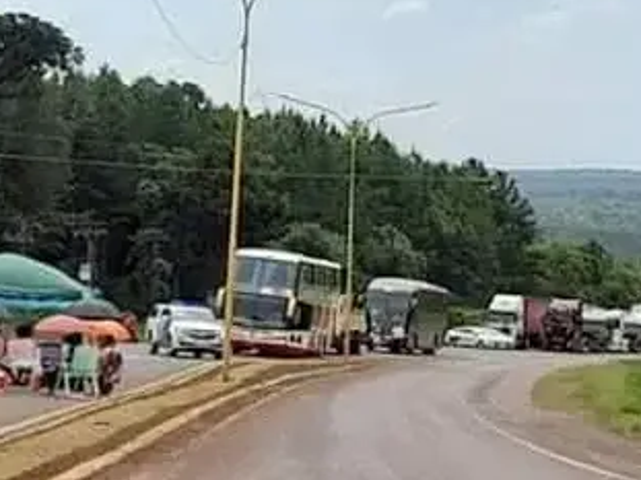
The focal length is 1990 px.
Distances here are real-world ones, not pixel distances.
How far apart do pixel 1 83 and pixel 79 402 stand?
44.0 ft

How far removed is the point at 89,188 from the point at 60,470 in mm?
18719

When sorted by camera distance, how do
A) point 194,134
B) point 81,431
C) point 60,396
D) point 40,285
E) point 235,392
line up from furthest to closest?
point 194,134
point 235,392
point 60,396
point 81,431
point 40,285

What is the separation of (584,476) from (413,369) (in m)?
36.8

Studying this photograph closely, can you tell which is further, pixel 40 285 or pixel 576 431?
pixel 576 431

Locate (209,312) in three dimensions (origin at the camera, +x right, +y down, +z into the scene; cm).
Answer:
(-327, 213, 5869)

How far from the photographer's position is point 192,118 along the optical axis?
2271 inches

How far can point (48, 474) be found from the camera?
60.1ft

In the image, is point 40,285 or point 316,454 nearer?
point 40,285

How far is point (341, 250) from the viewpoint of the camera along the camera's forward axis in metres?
79.7

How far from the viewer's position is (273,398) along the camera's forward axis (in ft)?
125

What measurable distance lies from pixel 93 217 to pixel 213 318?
19009 mm

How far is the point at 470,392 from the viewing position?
46.4 meters

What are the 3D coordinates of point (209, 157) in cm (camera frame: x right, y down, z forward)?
(-343, -255, 6179)

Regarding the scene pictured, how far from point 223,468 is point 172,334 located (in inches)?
1318

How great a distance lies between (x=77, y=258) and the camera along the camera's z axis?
33006 millimetres

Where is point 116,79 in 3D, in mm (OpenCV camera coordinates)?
(-4149, -3272, 40871)

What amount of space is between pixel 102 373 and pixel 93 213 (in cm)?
791

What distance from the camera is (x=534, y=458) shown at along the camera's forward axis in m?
25.9

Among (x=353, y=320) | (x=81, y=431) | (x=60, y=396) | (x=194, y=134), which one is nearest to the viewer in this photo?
(x=81, y=431)

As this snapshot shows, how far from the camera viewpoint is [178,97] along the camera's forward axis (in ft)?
187

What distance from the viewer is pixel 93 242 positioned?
118ft

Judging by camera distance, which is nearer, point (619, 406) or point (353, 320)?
point (619, 406)
